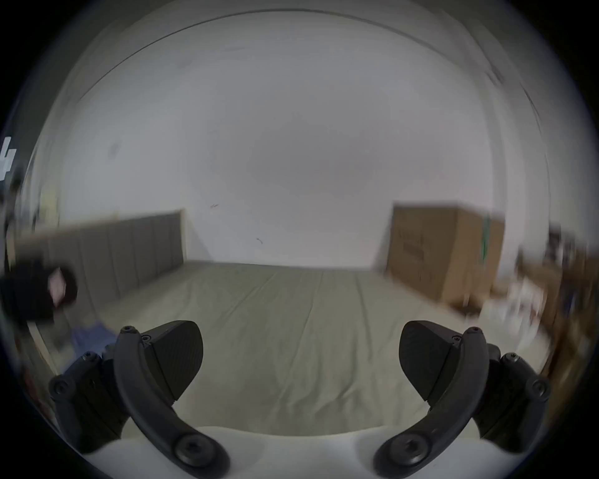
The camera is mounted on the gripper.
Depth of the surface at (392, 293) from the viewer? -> ~67.9 centimetres.
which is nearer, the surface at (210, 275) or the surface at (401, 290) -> The surface at (401, 290).
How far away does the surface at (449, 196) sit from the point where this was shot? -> ~108.9 centimetres.
